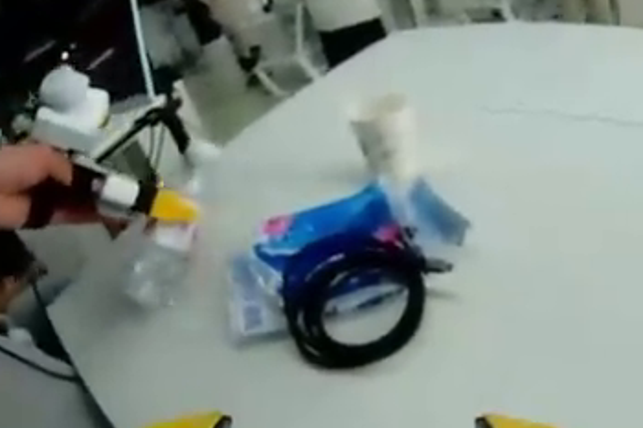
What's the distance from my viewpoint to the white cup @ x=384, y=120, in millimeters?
The camera sees the white cup @ x=384, y=120 at a depth of 376 mm.
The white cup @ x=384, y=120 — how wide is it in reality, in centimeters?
A gripper closing on the white cup @ x=384, y=120 needs an opening of about 6 cm.
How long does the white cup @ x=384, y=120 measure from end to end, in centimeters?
Along its longest axis, the white cup @ x=384, y=120 measures 10 cm.
